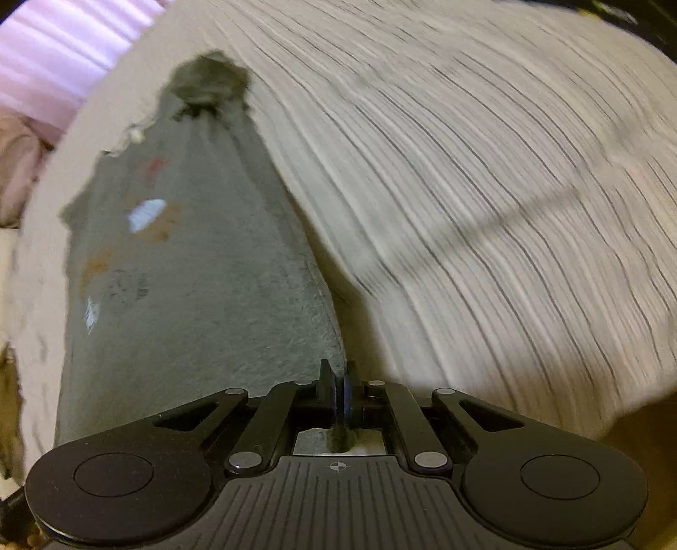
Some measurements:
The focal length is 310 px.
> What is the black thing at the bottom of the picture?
It is a robot gripper with its fingers together.
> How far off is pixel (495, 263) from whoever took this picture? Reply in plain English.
137 mm.
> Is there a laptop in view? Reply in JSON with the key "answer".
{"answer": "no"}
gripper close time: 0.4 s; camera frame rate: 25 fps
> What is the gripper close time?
The gripper close time is 0.4 s.
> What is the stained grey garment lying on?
A pale striped cloth.
